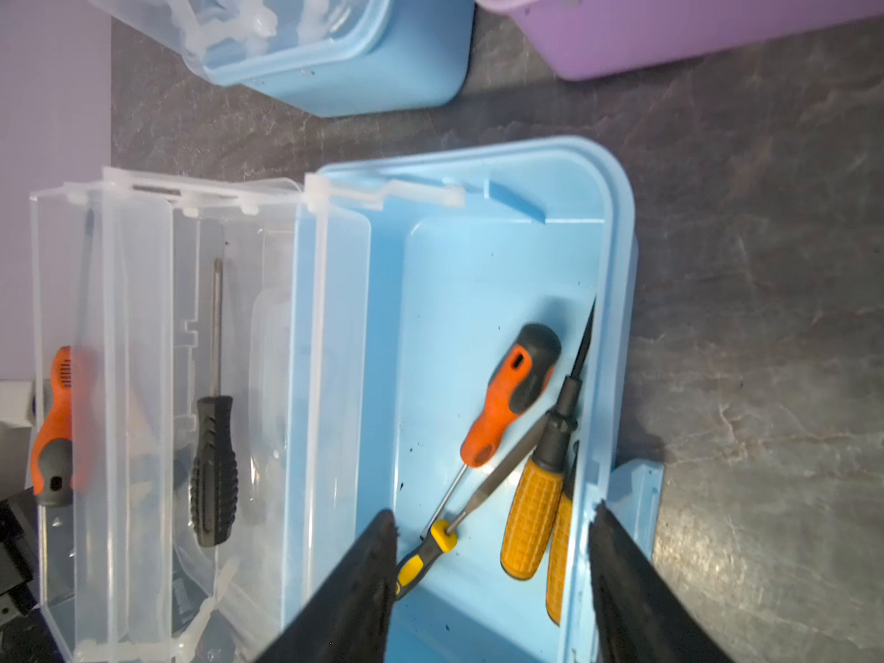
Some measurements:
[request] Left or right: where is the handle at pixel x=533, y=509 relative to the jaws?
[reply] right
[request] Would you say the orange-handled screwdriver at pixel x=518, y=380 is less than 0.21 meters from the gripper's fingertips?
[reply] Yes
[request] Along the approach axis, how far is the handle at pixel x=533, y=509 ahead of the jaws in metres?
[reply] 0.064
